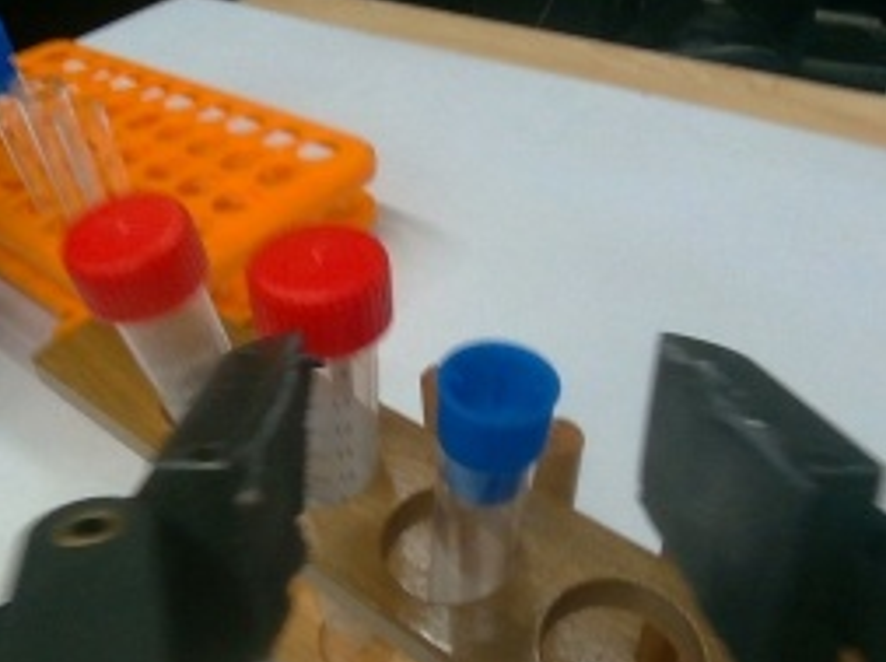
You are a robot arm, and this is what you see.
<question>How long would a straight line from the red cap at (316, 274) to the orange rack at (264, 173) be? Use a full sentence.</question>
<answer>The red cap at (316, 274) and the orange rack at (264, 173) sit about 20.7 centimetres from each other.</answer>
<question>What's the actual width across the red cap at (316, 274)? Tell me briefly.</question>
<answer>For the red cap at (316, 274), the width is 1.9 centimetres.</answer>
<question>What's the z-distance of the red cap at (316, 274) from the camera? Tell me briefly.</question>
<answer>The depth of the red cap at (316, 274) is 10.5 centimetres.</answer>
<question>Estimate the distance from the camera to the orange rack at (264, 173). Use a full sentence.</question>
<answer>The scene depth at the orange rack at (264, 173) is 29.9 centimetres.</answer>
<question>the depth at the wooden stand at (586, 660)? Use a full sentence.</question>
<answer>The wooden stand at (586, 660) lies at roughly 11.3 centimetres from the camera.</answer>
